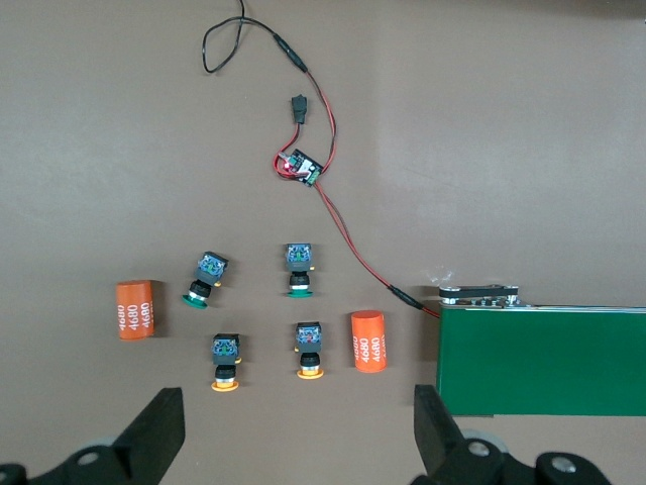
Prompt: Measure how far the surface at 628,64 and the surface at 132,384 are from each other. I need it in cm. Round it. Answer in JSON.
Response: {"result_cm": 88}

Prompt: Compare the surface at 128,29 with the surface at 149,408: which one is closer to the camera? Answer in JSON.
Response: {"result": "surface at 149,408"}

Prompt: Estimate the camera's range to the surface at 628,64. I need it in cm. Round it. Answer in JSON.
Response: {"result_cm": 57}

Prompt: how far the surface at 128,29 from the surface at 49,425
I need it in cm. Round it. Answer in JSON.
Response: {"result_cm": 59}

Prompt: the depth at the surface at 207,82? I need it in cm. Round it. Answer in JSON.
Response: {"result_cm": 56}

